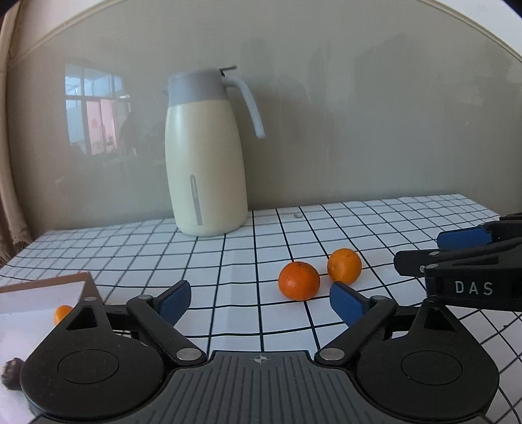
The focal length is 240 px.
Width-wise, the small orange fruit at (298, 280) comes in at 4.2cm.
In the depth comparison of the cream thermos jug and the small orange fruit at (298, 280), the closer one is the small orange fruit.
